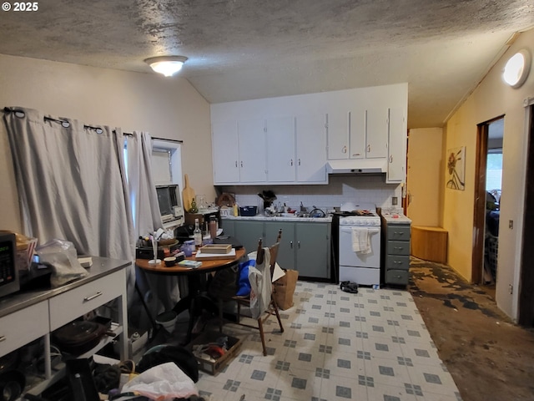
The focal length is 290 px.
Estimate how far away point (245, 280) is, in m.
2.74
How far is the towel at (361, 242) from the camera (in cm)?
371.3
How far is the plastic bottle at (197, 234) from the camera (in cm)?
305.1
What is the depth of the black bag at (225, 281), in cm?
277.0
